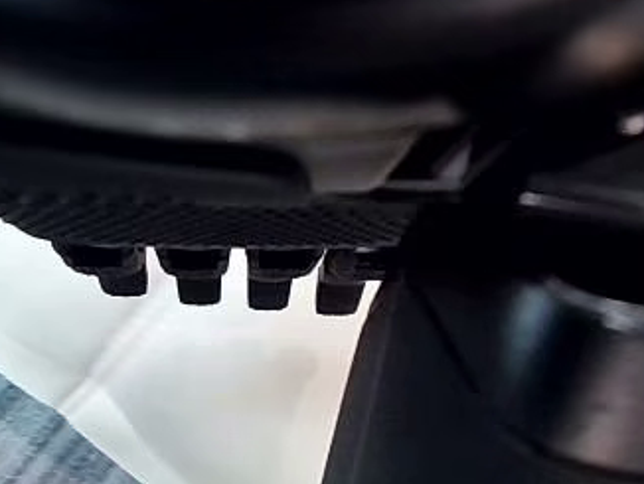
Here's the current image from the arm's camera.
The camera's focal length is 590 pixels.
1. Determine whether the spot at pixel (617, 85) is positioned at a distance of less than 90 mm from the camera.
yep
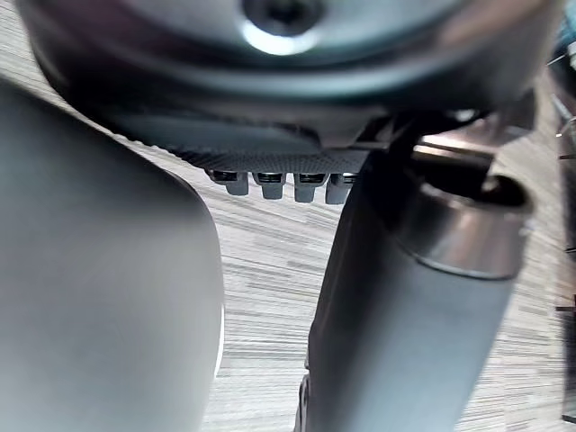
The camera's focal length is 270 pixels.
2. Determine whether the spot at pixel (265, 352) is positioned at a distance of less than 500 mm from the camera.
nope
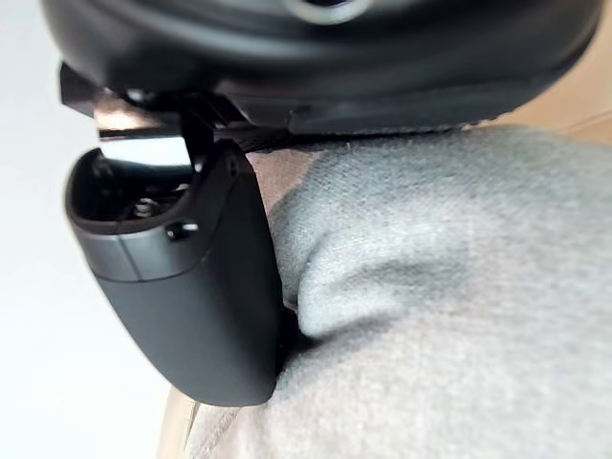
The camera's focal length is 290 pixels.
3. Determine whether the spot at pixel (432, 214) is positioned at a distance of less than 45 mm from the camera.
nope
